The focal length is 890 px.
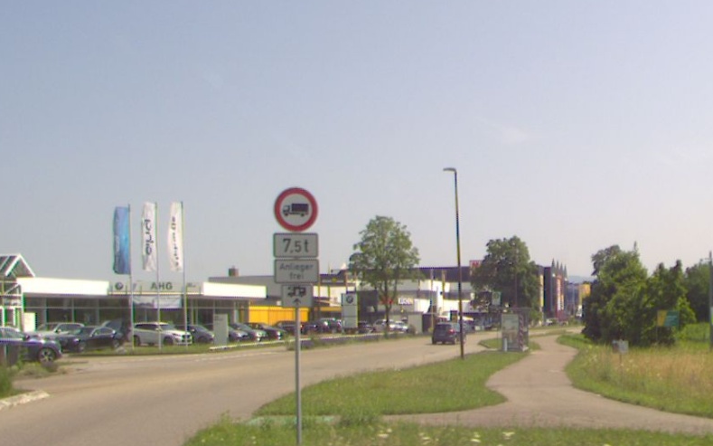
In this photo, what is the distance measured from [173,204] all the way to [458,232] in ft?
59.9

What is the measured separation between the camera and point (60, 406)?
803 inches

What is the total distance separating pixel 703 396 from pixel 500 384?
8.36 m

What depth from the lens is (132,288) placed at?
73356 mm

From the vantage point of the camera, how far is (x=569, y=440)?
11115 mm

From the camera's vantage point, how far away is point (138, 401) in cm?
2141

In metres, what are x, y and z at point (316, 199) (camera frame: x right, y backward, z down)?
(-0.50, -12.39, -0.29)

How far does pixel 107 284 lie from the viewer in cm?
7252

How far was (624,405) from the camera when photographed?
17735mm

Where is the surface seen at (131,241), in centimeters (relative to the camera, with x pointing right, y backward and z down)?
(-1241, -5264, 113)

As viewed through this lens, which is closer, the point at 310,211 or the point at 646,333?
the point at 310,211

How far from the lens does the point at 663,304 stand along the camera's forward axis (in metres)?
46.3

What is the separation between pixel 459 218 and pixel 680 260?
537 inches

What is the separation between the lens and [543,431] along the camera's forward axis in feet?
40.3

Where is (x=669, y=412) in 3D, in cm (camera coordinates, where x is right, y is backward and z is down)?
(600, -1619, 344)

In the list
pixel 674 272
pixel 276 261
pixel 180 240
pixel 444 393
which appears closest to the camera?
pixel 276 261

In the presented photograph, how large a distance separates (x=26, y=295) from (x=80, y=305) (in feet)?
19.0

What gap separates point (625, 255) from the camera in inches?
3038

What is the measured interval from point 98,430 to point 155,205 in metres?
37.3

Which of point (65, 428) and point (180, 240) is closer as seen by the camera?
point (65, 428)

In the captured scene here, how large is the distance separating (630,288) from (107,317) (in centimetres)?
4181

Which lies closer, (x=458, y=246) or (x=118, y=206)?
(x=458, y=246)

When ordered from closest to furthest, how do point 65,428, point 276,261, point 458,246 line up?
point 276,261 < point 65,428 < point 458,246
